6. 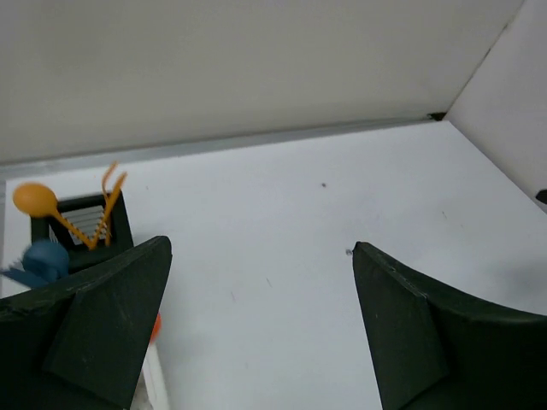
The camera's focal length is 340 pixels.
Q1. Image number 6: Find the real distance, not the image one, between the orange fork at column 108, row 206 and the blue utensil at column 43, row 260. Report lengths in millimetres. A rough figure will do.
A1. 103

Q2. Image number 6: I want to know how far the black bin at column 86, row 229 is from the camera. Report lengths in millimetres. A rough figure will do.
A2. 460

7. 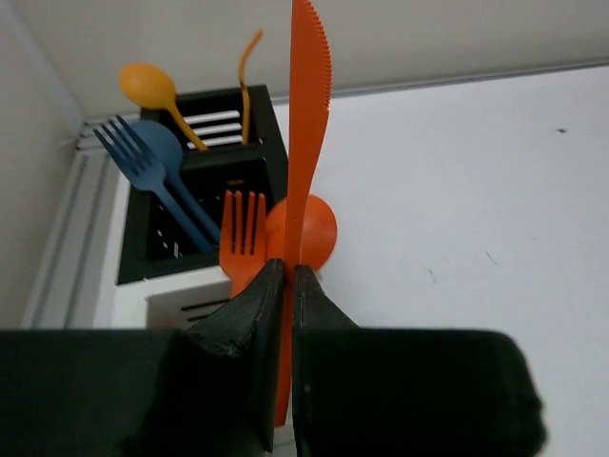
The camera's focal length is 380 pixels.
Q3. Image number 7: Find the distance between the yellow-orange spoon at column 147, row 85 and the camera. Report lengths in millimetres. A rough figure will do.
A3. 293

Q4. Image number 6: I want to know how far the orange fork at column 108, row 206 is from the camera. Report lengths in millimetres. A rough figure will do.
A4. 425

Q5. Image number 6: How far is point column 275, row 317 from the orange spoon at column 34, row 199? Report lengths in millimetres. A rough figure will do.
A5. 360

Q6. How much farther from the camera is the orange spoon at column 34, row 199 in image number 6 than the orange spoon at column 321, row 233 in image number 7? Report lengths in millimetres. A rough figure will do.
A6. 211

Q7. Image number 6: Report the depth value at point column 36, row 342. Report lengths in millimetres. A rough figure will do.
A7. 69

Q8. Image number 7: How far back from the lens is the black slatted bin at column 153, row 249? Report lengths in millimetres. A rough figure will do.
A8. 213

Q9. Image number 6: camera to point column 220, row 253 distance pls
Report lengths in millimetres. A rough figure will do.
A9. 568

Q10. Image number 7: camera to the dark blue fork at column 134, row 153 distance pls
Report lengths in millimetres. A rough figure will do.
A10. 228

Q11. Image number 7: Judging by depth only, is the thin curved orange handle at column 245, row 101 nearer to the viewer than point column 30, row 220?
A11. yes

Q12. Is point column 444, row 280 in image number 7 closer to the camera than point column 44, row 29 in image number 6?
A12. yes

